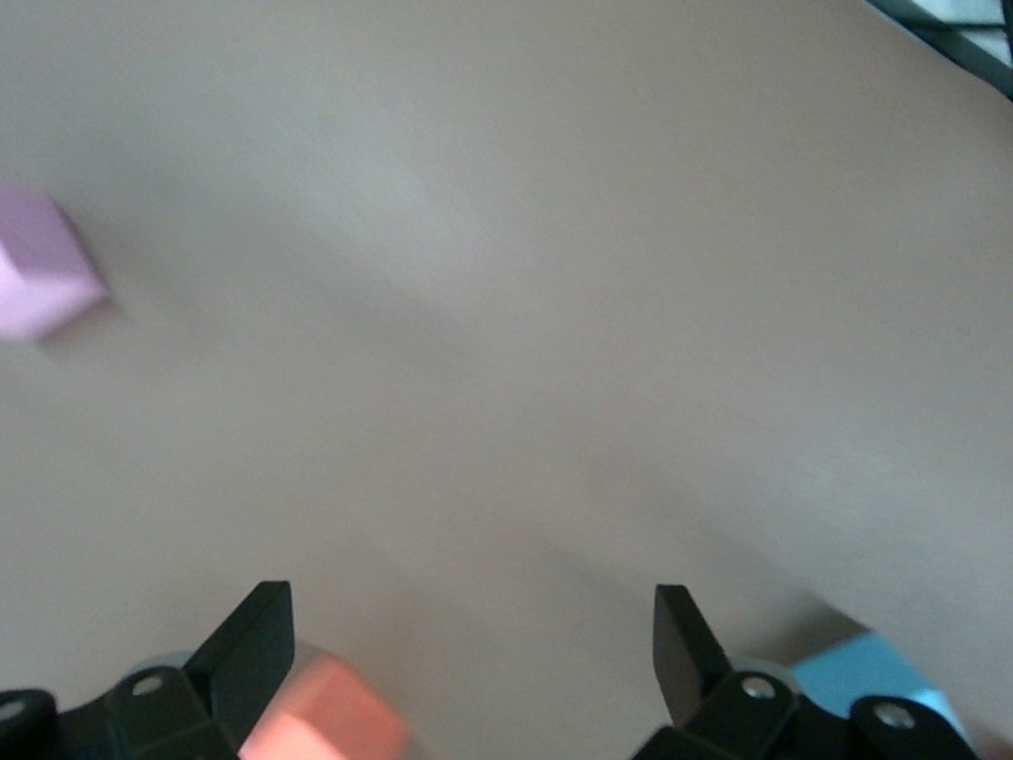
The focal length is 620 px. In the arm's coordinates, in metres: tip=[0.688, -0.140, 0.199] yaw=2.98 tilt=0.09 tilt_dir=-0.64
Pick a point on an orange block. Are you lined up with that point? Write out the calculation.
Orange block: pixel (325, 716)
Going straight down, the gripper lands at: (523, 476)
Error right in the picture: about -0.110 m
Error up in the picture: about -0.125 m
Picture right, in the arm's axes = (cos(yaw), sin(yaw)) = (cos(2.98), sin(2.98)) = (-0.987, 0.161)
Picture up, in the arm's axes = (-sin(yaw), cos(yaw)) = (-0.161, -0.987)
Move = error right * picture right + error up * picture up = -0.110 * (-0.987, 0.161) + (-0.125) * (-0.161, -0.987) = (0.129, 0.106) m
New position = tip + move = (0.688, -0.140) + (0.129, 0.106) = (0.817, -0.034) m
Distance to move = sqrt(0.129^2 + 0.106^2) = 0.167 m
Lined up (within 0.02 m)? 0.167 >= 0.02, so no
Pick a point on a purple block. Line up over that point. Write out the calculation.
Purple block: pixel (51, 284)
Going straight down, the gripper lands at: (523, 476)
Error right in the picture: about -0.259 m
Error up in the picture: about 0.118 m
Picture right, in the arm's axes = (cos(yaw), sin(yaw)) = (cos(2.98), sin(2.98)) = (-0.987, 0.161)
Picture up, in the arm's axes = (-sin(yaw), cos(yaw)) = (-0.161, -0.987)
Move = error right * picture right + error up * picture up = -0.259 * (-0.987, 0.161) + 0.118 * (-0.161, -0.987) = (0.237, -0.158) m
New position = tip + move = (0.688, -0.140) + (0.237, -0.158) = (0.925, -0.298) m
Distance to move = sqrt(0.237^2 + (-0.158)^2) = 0.285 m
Lined up before the move (within 0.02 m)? 0.285 >= 0.02, so no
